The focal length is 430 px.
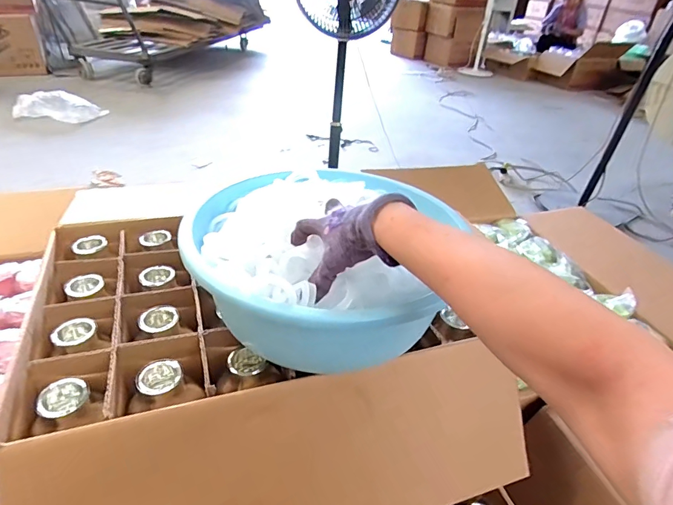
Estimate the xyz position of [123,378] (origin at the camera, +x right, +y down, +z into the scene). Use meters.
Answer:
(-0.261, 0.154, 0.524)

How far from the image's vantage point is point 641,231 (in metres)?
1.895

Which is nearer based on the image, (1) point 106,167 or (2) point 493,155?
(1) point 106,167

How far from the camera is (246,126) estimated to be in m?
2.430

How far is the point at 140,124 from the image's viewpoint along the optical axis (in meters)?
2.570

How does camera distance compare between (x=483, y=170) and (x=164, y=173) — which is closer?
(x=483, y=170)

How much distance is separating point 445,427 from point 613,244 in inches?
34.96

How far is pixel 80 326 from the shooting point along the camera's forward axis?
1.829ft

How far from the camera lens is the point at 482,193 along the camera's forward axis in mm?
1243

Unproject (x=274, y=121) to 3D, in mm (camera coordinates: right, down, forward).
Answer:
(-363, -766, 2492)

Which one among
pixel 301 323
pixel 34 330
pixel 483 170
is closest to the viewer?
pixel 301 323

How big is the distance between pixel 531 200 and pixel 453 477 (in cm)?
161.2

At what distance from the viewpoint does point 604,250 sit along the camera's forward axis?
1211mm

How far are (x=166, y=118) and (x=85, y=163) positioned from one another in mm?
677

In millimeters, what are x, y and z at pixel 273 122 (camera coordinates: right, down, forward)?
(-366, -763, 2493)

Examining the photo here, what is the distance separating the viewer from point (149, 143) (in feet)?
7.752

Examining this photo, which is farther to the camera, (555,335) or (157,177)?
(157,177)

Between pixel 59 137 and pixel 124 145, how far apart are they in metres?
0.399

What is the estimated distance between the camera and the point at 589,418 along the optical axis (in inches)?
10.18

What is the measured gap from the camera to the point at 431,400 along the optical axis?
59.2cm

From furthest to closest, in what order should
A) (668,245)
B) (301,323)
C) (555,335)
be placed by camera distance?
(668,245), (301,323), (555,335)

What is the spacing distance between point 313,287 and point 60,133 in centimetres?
262.1

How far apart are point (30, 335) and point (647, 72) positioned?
1936mm
